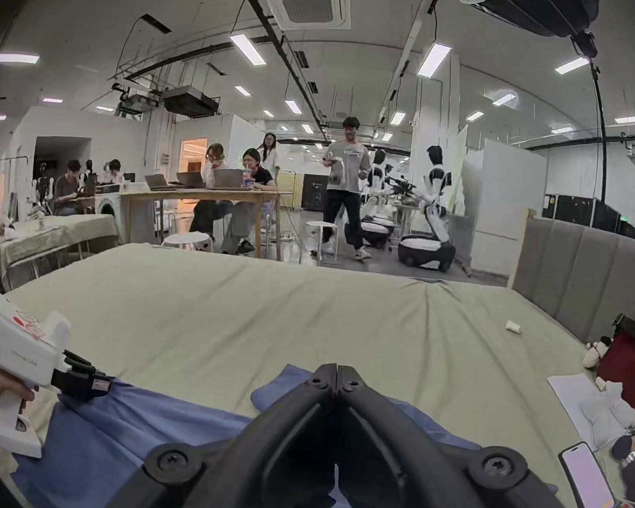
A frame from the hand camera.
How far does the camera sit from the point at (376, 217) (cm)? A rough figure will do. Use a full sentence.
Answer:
From the viewpoint of this photo, the point at (376, 217) is 391 cm away.
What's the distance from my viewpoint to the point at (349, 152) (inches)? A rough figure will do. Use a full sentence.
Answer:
Measured from the camera, the point at (349, 152) is 103 in away.
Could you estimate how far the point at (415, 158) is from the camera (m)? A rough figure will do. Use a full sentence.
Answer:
The camera is separated from the point at (415, 158) by 5.13 m.
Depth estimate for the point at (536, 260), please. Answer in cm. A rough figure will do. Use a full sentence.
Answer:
The point at (536, 260) sits 66 cm from the camera.
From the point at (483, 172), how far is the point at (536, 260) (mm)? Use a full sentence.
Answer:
A straight line from the point at (483, 172) to the point at (536, 260) would be 2259 mm long.
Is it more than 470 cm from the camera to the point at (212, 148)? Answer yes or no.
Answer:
No
